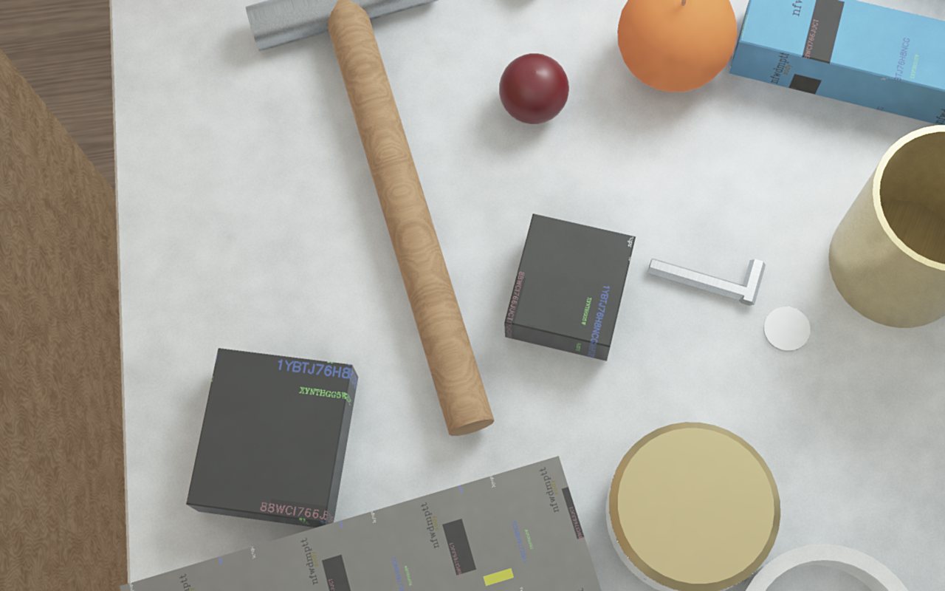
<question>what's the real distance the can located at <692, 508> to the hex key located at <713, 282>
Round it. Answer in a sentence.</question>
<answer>The distance separating the can located at <692, 508> and the hex key located at <713, 282> is roughly 13 centimetres.</answer>
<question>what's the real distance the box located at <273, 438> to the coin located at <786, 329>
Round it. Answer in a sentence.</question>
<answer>The distance separating the box located at <273, 438> and the coin located at <786, 329> is roughly 28 centimetres.</answer>
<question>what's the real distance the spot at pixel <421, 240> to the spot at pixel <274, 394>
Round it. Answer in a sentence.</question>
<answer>The distance separating the spot at pixel <421, 240> and the spot at pixel <274, 394> is roughly 11 centimetres.</answer>
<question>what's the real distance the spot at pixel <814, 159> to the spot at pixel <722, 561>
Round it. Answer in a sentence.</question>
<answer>The distance separating the spot at pixel <814, 159> and the spot at pixel <722, 561> is roughly 24 centimetres.</answer>
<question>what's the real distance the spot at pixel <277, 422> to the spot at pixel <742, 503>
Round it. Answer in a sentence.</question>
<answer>The distance separating the spot at pixel <277, 422> and the spot at pixel <742, 503> is roughly 24 centimetres.</answer>
